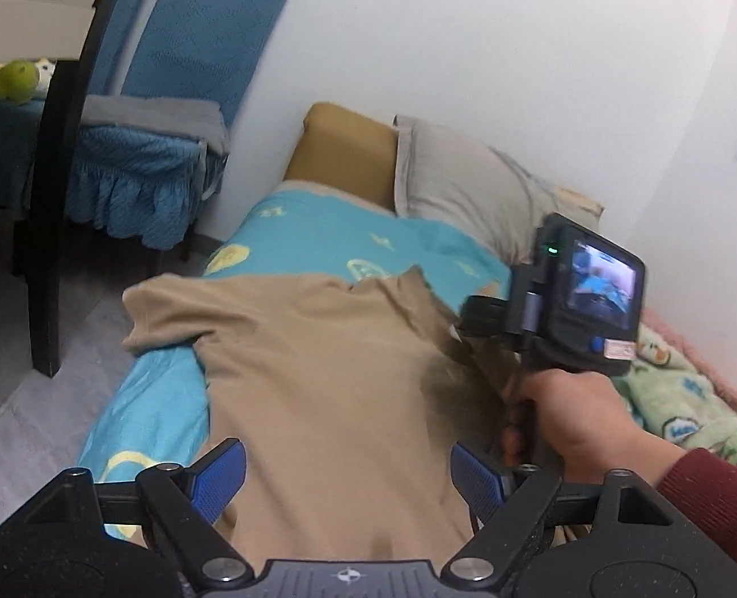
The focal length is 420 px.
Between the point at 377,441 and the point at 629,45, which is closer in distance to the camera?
the point at 377,441

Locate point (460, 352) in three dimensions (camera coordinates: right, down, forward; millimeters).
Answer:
(96, 55, 432)

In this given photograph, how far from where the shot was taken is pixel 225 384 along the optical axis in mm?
263

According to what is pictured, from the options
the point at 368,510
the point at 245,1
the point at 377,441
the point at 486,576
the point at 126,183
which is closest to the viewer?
the point at 486,576

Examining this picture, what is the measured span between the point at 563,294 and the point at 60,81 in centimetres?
61.5

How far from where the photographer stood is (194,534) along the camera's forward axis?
0.208 feet

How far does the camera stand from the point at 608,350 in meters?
0.23

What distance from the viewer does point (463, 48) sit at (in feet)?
3.29

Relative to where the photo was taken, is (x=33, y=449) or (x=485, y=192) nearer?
(x=33, y=449)

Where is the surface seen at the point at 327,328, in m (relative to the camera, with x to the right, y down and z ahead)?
(-0.037, 0.027, 0.385)

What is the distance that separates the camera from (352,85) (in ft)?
3.42

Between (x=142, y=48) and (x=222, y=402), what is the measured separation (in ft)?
3.69

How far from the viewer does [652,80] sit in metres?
1.02

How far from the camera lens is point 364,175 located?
3.228ft

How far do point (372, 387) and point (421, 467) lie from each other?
0.262ft

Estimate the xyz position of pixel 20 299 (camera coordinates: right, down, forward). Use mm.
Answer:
(-800, -27, 732)

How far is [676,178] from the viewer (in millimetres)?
1121

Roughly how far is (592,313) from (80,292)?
104.2 centimetres

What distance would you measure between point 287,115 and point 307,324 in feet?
2.91

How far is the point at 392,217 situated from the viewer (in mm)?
873

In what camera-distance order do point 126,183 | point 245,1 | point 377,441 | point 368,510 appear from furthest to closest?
point 245,1
point 126,183
point 377,441
point 368,510

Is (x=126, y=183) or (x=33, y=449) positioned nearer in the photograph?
(x=33, y=449)

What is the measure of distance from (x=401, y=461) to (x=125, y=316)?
2.761ft
